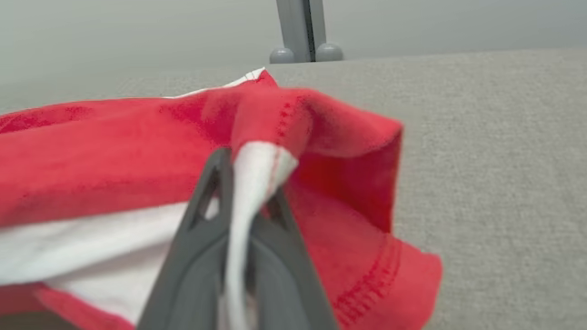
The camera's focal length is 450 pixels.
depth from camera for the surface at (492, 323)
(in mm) 172 millimetres
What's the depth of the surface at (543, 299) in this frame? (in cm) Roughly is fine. 18 centimetres
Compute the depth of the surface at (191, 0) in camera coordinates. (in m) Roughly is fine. 0.63 metres
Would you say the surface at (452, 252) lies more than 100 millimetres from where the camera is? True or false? true
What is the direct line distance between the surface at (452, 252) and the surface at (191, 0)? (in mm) 561 millimetres
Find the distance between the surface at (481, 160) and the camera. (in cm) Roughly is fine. 24 centimetres
